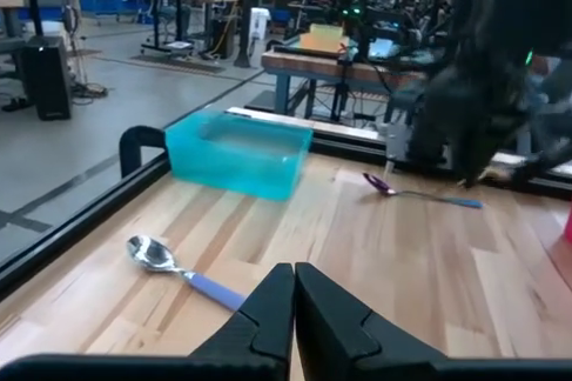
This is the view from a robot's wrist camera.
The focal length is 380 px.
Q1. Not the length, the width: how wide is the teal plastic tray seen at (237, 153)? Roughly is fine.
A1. 18 centimetres.

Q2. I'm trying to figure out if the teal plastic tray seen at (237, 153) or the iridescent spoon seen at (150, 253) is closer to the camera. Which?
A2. The iridescent spoon.

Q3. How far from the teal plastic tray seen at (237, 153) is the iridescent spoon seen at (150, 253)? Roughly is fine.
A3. 19 centimetres.

